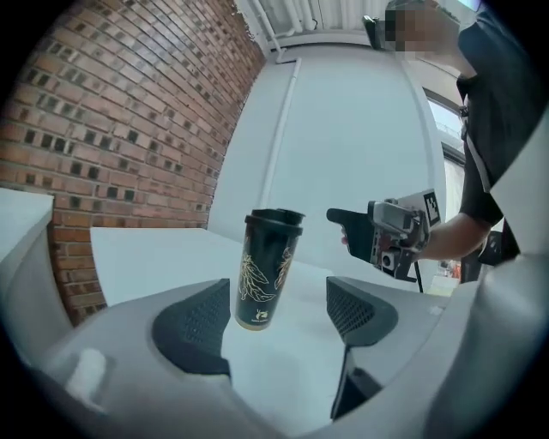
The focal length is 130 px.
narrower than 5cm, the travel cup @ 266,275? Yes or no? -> no
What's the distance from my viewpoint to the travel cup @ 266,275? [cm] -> 15.9
